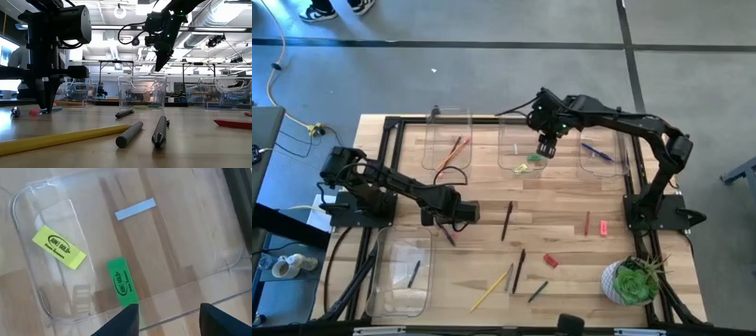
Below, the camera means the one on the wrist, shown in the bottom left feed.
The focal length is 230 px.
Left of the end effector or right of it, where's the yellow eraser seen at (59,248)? Left, judging by the image.
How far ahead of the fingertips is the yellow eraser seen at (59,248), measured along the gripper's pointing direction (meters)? The yellow eraser seen at (59,248): 0.128 meters.
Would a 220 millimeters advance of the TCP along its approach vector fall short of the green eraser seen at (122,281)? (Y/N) N
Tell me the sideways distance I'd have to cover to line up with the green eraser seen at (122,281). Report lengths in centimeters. 3.9 centimeters left, more or less.
